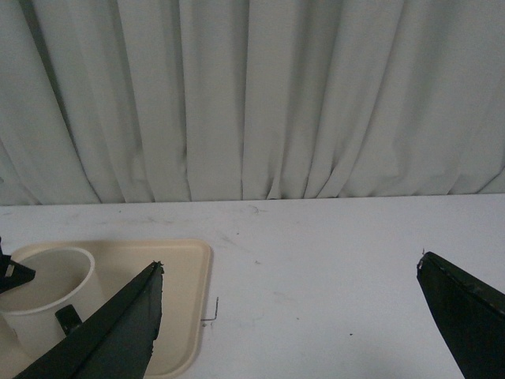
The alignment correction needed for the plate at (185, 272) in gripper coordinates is 10.5 cm to the left and 25.5 cm down.
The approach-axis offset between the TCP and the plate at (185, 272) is 25.7 cm.
